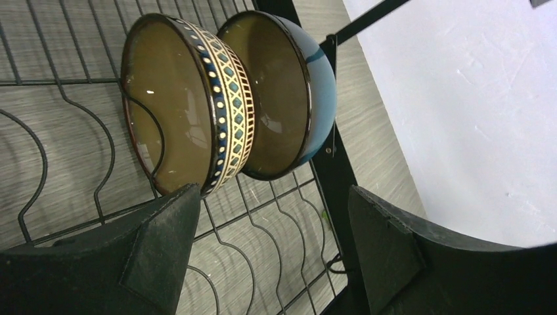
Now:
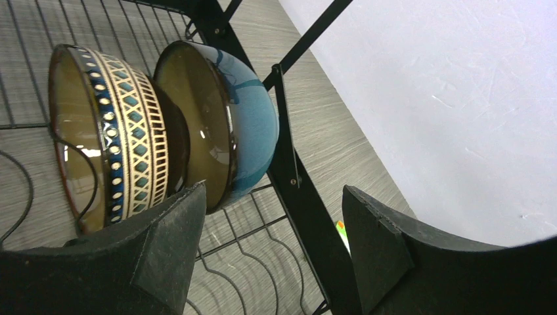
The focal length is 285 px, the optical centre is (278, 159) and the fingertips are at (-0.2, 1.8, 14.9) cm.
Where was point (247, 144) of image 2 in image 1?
[318, 121]
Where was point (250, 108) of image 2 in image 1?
[323, 86]
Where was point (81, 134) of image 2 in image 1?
[150, 93]
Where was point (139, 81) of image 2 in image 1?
[229, 52]
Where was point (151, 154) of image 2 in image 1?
[245, 122]
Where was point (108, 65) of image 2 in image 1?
[205, 37]
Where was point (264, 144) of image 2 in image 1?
[327, 121]
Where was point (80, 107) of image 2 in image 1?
[156, 69]
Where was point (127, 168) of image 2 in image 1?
[230, 136]
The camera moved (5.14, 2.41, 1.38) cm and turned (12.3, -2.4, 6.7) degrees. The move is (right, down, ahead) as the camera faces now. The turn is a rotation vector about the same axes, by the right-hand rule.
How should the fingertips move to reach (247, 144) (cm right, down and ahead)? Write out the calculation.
Match in image 1: (318, 121)
Lens distortion: small
Corrected for the turn = (318, 121) rotated by (-12.3, 2.4, -6.7) degrees = (329, 177)
Disparity in x = 329 − 247 = 82 px
Pixels from centre = 329 − 278 = 51 px
Depth = (focal length × move right − pixels from centre × move ahead) ÷ disparity = (285 × 5.14 − 51 × 1.38) ÷ 82 = (1464.9 − 70.38) ÷ 82 = 1394.52 ÷ 82 = 17.0 cm
Right of the camera = (x − centre x) × depth ÷ focal length = (247 − 278) × 17.0 ÷ 285 = -1.8 cm
Down from the camera = (y − centre y) × depth ÷ focal length = (144 − 159) × 17.0 ÷ 285 = -0.9 cm
From the fingertips = (right, down, depth) − fingertips = (-1.8, -0.9, 17.0) − (-0.2, 1.8, 14.9) = (-1.6, -2.7, 2.1) cm
Between the fingers? no
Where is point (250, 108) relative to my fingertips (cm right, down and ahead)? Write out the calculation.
Match in image 1: (323, 86)
Lens distortion: small
Corrected for the turn = (323, 86) rotated by (-12.3, 2.4, -6.7) degrees = (329, 143)
Disparity in x = 329 − 250 = 79 px
Pixels from centre = 329 − 278 = 51 px
Depth = (focal length × move right − pixels from centre × move ahead) ÷ disparity = (285 × 5.14 − 51 × 1.38) ÷ 79 = (1464.9 − 70.38) ÷ 79 = 1394.52 ÷ 79 = 17.7 cm
Right of the camera = (x − centre x) × depth ÷ focal length = (250 − 278) × 17.7 ÷ 285 = -1.7 cm
Down from the camera = (y − centre y) × depth ÷ focal length = (108 − 159) × 17.7 ÷ 285 = -3.2 cm
From the fingertips = (right, down, depth) − fingertips = (-1.7, -3.2, 17.7) − (-0.2, 1.8, 14.9) = (-1.5, -5.0, 2.8) cm
Between the fingers? no
